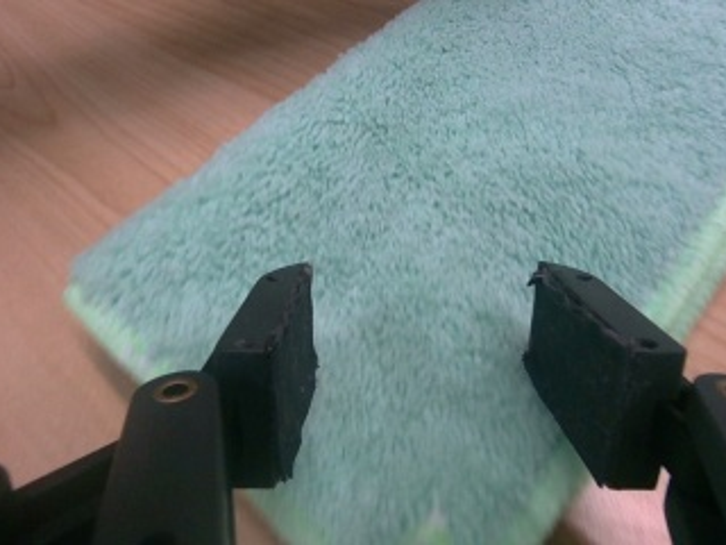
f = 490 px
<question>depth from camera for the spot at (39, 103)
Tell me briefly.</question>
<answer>From the lens, the spot at (39, 103) is about 20.2 cm away.</answer>
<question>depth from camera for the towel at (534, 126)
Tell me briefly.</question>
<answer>From the lens, the towel at (534, 126) is about 14.4 cm away.</answer>
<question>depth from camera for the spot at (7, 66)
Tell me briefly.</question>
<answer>From the lens, the spot at (7, 66) is about 22.1 cm away.</answer>
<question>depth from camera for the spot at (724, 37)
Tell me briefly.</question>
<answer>From the lens, the spot at (724, 37) is about 15.7 cm away.</answer>
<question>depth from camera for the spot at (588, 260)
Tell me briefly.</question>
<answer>From the lens, the spot at (588, 260) is about 10.7 cm away.</answer>
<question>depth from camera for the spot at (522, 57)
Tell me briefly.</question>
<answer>From the lens, the spot at (522, 57) is about 16.7 cm away.</answer>
